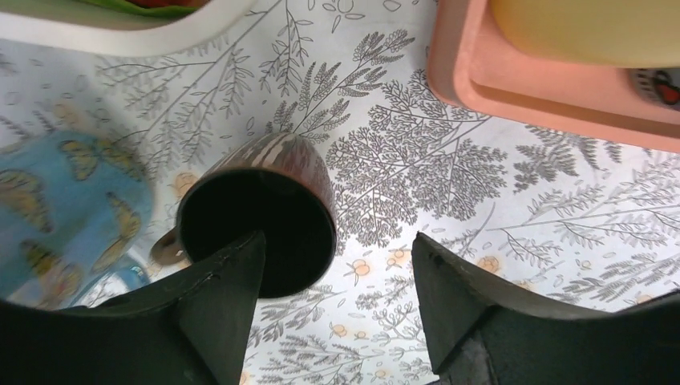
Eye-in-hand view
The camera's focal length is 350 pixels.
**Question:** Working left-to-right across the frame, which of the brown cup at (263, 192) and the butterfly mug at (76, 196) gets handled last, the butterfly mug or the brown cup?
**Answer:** the brown cup

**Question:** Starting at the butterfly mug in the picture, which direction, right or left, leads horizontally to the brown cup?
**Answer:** right

